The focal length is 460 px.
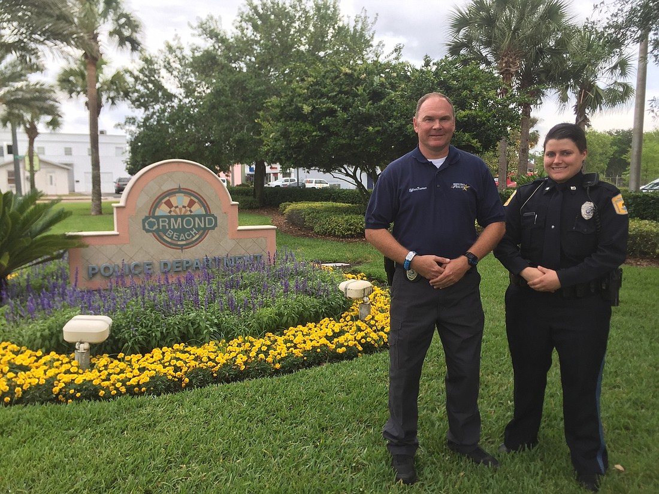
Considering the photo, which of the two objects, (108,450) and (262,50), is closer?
(108,450)

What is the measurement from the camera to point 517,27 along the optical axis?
15.2 m

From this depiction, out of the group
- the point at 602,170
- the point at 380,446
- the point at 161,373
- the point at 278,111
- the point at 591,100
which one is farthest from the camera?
the point at 602,170

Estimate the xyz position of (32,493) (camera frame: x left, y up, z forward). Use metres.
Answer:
(1.54, -1.27, 2.35)

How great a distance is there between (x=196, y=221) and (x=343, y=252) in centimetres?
397

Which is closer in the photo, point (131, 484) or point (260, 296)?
point (131, 484)

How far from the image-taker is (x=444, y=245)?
2.41 m

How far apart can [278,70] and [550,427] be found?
17813mm

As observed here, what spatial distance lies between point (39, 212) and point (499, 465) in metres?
5.53

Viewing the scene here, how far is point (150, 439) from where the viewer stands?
283 centimetres

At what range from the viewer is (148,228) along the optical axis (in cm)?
648

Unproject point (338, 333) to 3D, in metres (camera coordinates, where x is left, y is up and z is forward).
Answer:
(-0.10, -0.91, 4.76)

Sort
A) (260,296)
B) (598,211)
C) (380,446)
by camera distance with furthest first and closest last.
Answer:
(260,296) > (380,446) > (598,211)

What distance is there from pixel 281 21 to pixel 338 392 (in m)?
18.3

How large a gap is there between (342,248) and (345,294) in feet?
17.9

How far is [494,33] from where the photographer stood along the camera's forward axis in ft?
50.7

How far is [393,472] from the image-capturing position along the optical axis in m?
2.57

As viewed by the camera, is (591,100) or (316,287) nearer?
(316,287)

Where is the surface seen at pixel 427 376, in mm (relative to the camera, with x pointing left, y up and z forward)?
(-826, -1092, 3842)

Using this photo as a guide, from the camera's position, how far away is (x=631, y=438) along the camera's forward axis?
115 inches

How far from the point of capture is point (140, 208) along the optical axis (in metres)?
6.44

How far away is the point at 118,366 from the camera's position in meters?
3.79

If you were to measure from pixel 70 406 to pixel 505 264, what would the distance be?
10.2 feet
